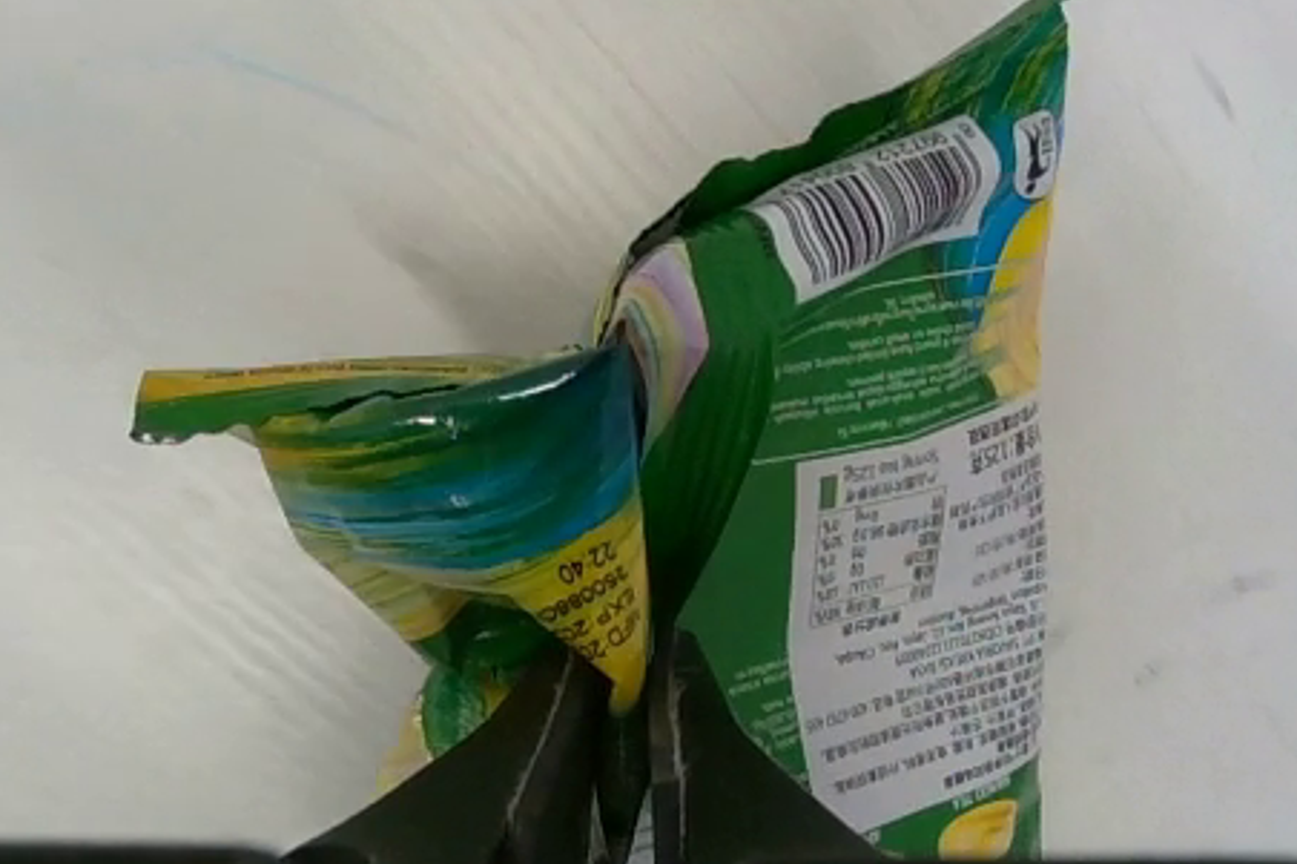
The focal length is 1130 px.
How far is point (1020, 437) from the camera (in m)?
0.16
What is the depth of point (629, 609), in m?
0.12
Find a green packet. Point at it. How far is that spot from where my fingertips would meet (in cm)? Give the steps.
Where the fingertips would meet: at (627, 659), depth ≈ 14.9 cm
Green packet: at (793, 429), depth ≈ 13.9 cm
Ahead = object depth - fingertip depth = 13.9 - 14.9 = -1.0 cm
Right of the fingertips ≈ 2.1 cm
Down from the fingertips ≈ -2.9 cm
Distance = √(ahead² + right² + down²) = √((-1.0)² + 2.1² + (-2.9)²) = 3.7 cm
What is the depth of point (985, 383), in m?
0.15
